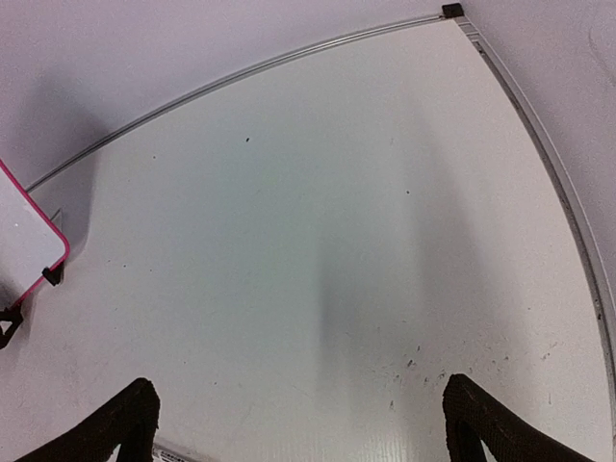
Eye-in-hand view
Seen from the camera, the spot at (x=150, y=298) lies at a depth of 344 millimeters.
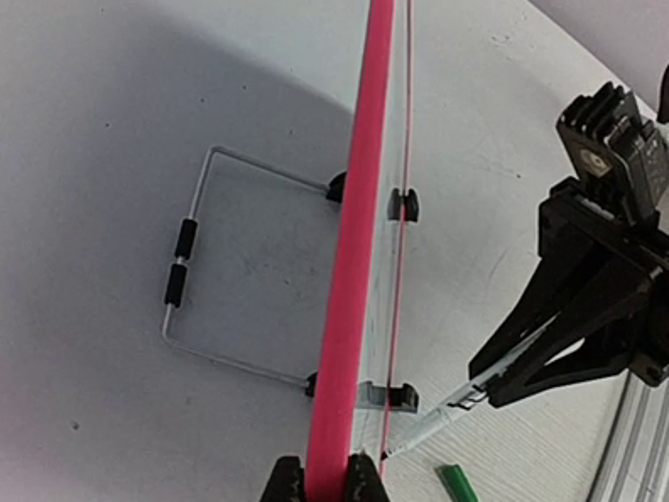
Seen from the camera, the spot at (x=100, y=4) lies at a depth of 456 millimeters.
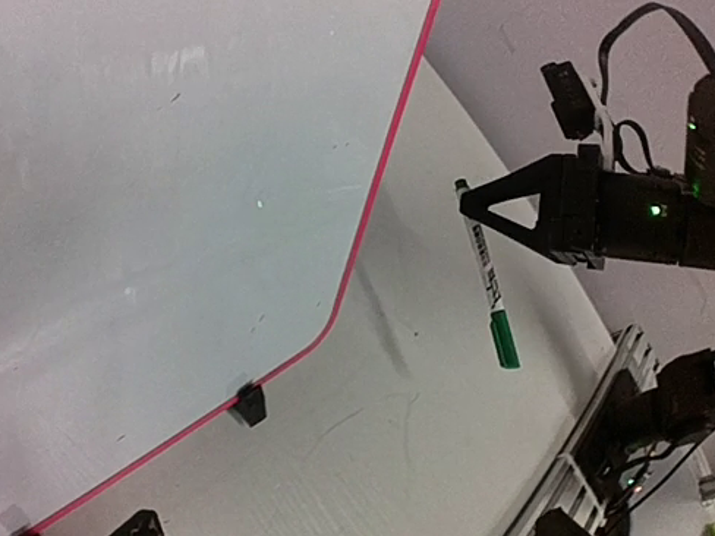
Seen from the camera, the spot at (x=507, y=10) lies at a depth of 627 millimeters.
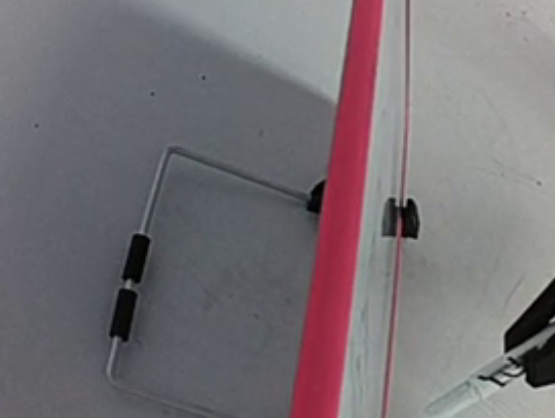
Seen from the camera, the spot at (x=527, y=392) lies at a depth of 423 millimeters.
